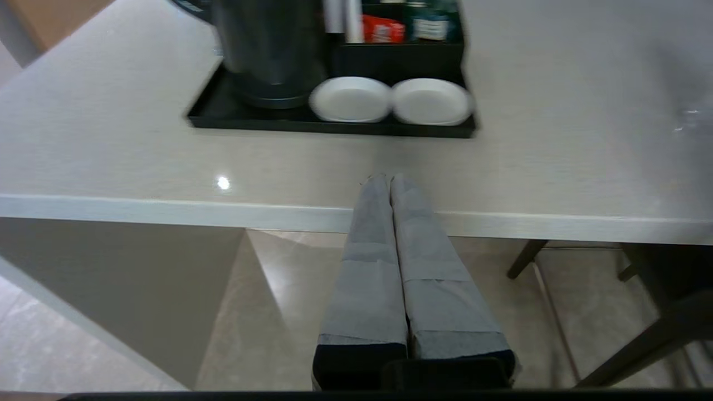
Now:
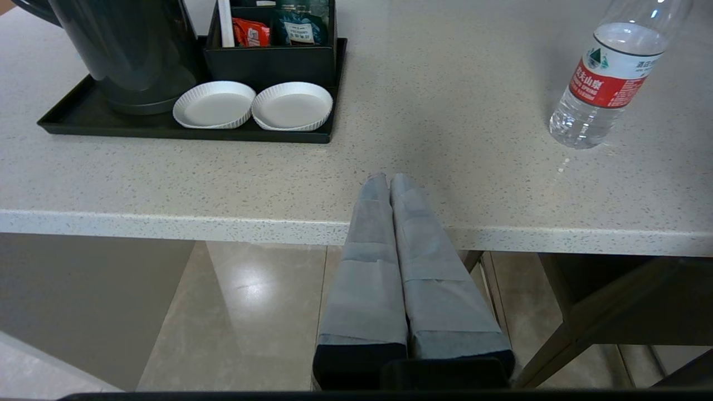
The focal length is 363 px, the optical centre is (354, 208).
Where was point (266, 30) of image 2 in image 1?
[399, 27]
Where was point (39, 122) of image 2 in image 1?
[183, 116]
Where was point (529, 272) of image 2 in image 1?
[577, 271]
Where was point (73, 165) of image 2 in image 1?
[224, 158]
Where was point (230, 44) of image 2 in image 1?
[357, 40]
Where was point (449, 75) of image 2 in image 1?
[563, 73]
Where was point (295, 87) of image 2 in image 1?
[425, 83]
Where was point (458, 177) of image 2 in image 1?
[609, 172]
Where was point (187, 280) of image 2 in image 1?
[236, 278]
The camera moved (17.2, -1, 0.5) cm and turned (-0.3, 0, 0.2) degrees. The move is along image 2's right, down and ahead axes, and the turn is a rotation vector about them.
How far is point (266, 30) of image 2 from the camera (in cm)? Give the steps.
Match in image 1: (399, 27)
Lens distortion: small
Corrected for the turn = (399, 27) rotated by (0.3, 0, -0.2) degrees = (398, 24)
Disparity in x = 398 - 266 = 132 px
Pixels from centre = 398 - 354 = 44 px
Depth = (focal length * move right - pixels from centre * move ahead) / disparity = (363 * 17.2 - 44 * 0.5) / 132 = (6243.6 - 22) / 132 = 6221.6 / 132 = 47.1 cm
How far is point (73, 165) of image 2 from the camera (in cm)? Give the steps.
Match in image 1: (224, 158)
Lens distortion: small
Corrected for the turn = (224, 158) rotated by (0.3, 0, -0.2) degrees = (224, 157)
Disparity in x = 224 - 73 = 151 px
Pixels from centre = 224 - 354 = -130 px
Depth = (focal length * move right - pixels from centre * move ahead) / disparity = (363 * 17.2 - (-130) * 0.5) / 151 = (6243.6 - (-65)) / 151 = 6308.6 / 151 = 41.8 cm
